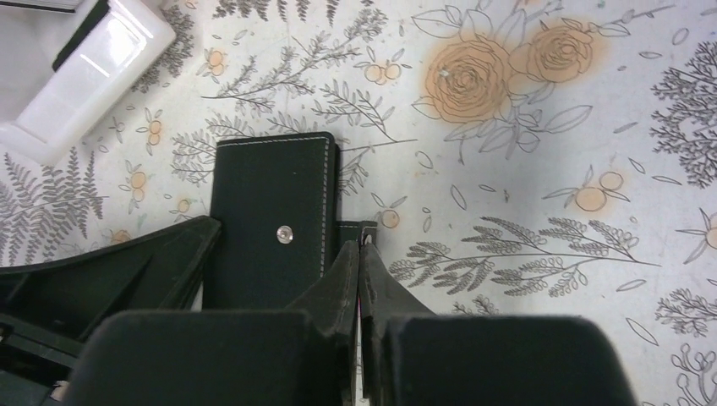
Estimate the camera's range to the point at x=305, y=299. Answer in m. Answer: 0.088
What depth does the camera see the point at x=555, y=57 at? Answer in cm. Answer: 16.4
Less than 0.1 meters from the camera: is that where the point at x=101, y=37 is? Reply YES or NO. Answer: NO
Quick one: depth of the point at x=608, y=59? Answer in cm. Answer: 15.7
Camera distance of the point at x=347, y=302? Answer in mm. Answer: 86
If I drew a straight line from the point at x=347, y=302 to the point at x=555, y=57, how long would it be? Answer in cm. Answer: 15.0
